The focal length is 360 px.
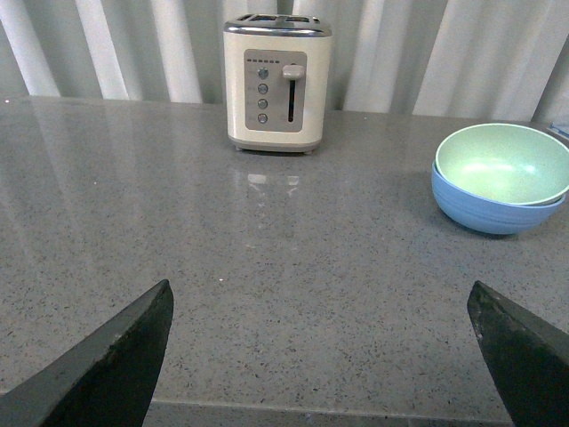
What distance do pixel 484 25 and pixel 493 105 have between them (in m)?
0.18

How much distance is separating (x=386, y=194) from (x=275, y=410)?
0.32 metres

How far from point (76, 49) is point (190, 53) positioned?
26.1 cm

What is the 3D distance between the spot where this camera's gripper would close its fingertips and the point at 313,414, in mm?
156

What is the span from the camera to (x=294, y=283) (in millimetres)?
319

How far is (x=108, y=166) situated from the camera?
0.52 metres

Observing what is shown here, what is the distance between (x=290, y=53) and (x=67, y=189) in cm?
33.9

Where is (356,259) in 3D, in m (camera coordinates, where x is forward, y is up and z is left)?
(0.351, -0.040, -0.072)

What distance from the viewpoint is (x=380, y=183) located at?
499 millimetres

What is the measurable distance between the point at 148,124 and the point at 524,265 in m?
0.64

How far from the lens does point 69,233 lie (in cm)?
37.2

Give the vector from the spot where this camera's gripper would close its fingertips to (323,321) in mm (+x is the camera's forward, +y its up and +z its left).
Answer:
(181, -60, -22)

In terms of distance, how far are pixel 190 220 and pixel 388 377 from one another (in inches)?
10.28

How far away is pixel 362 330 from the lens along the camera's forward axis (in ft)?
0.90

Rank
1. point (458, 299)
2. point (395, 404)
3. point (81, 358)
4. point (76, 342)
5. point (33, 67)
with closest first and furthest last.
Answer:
point (81, 358)
point (395, 404)
point (76, 342)
point (458, 299)
point (33, 67)

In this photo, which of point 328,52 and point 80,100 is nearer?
point 328,52

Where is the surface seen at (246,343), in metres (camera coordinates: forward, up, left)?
(0.261, -0.092, 0.028)

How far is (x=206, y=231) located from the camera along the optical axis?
38.3 cm

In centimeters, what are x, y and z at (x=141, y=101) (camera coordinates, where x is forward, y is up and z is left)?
(82.5, 27.3, 33.3)

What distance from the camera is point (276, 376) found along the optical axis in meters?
0.24

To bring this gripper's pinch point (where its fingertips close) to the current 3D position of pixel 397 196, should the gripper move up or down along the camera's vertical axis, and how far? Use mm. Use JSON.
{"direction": "up", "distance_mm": 51}

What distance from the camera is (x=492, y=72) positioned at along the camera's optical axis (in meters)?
0.76

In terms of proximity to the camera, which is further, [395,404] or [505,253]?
[505,253]

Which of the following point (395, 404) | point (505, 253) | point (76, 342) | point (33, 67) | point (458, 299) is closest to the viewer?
point (395, 404)

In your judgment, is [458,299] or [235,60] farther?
[235,60]

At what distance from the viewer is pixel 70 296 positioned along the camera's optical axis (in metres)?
0.29

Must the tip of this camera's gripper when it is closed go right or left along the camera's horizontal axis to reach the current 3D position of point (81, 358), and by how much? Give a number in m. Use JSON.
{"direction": "left", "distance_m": 0.048}
